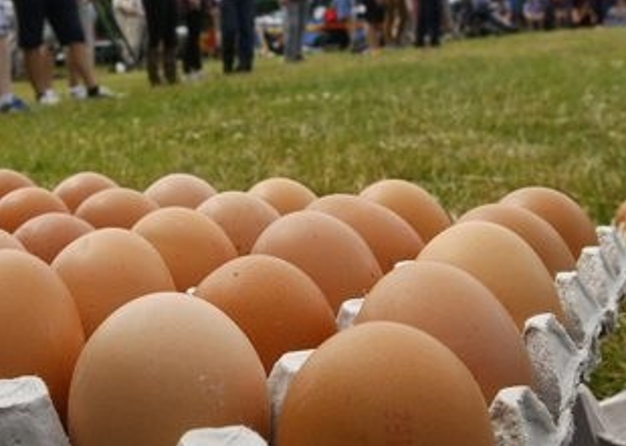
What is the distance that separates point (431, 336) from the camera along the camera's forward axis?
110 cm

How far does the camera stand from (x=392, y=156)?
170 inches

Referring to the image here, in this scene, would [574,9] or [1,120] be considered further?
[574,9]

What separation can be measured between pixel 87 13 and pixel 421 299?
15.1 m

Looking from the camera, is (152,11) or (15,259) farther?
(152,11)

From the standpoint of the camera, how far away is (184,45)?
12517 mm

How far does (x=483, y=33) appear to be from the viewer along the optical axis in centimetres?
2990

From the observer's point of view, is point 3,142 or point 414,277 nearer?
point 414,277

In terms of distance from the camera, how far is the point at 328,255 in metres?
1.50

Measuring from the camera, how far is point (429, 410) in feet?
3.09

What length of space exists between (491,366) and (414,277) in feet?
0.42

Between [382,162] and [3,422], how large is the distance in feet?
10.7

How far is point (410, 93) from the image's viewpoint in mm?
7582

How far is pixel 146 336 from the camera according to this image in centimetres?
106

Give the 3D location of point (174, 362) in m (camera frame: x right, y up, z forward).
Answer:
(-0.13, -0.13, 1.04)

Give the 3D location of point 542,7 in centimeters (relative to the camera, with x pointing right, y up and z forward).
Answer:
(636, 602, 2988)

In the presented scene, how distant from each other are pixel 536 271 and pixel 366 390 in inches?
21.5

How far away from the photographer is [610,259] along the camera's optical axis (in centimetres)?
178

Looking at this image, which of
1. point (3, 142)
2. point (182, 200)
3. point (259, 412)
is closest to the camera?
point (259, 412)

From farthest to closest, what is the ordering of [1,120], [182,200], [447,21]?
1. [447,21]
2. [1,120]
3. [182,200]

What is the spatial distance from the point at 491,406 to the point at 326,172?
2902 millimetres

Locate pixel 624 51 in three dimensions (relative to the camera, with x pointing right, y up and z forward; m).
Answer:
(3.38, 1.87, 11.78)

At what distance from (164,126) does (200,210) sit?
13.9ft
